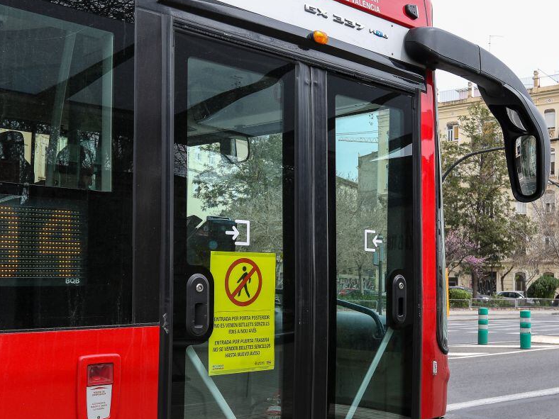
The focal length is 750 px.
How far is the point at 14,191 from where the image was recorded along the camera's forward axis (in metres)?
2.15

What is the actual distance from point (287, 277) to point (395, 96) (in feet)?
3.76

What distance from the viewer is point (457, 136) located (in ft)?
191

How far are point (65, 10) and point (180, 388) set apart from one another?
126 cm

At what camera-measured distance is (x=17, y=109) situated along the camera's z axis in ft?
7.18

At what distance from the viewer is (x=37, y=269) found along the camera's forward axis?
86.1 inches

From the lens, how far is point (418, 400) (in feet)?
11.4

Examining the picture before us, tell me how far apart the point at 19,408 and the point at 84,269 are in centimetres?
43

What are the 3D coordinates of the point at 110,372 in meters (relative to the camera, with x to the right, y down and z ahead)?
(-0.51, 0.49, 2.28)

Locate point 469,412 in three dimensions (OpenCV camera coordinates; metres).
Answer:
(2.18, 2.33, 8.52)

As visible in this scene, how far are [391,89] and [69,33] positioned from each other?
5.49 ft

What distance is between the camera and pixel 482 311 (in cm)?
1677

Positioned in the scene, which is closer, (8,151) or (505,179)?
(8,151)

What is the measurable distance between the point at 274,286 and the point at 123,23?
43.3 inches

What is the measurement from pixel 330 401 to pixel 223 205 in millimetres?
947

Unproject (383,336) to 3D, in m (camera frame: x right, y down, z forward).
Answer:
(0.47, 0.57, 3.37)

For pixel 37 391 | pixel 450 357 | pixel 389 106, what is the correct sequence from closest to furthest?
pixel 37 391, pixel 389 106, pixel 450 357

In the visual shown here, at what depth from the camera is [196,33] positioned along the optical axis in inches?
106

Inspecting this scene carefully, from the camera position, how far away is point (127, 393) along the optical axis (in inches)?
91.5

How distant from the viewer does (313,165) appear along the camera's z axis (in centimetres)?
303

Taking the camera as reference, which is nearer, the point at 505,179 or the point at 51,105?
the point at 51,105

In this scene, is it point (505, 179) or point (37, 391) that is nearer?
point (37, 391)

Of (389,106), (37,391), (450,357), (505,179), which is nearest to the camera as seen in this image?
(37,391)
